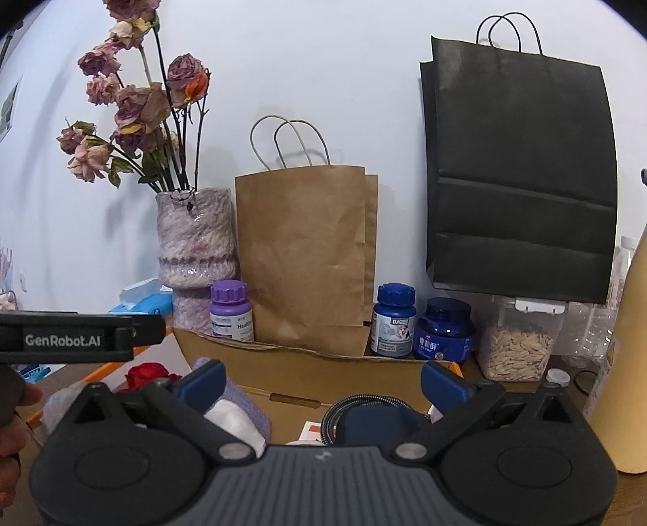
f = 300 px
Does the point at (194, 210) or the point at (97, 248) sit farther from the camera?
The point at (97, 248).
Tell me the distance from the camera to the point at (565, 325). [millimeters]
381 millimeters.
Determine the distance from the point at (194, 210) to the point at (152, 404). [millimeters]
373 millimeters.
